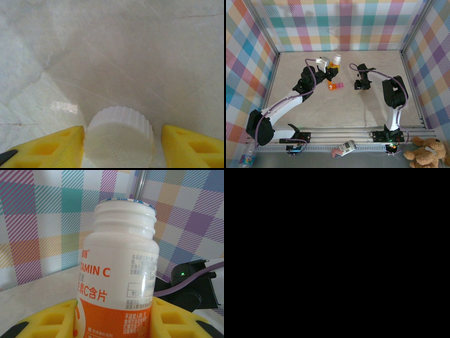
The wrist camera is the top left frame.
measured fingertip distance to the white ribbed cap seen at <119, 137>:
0.013 metres
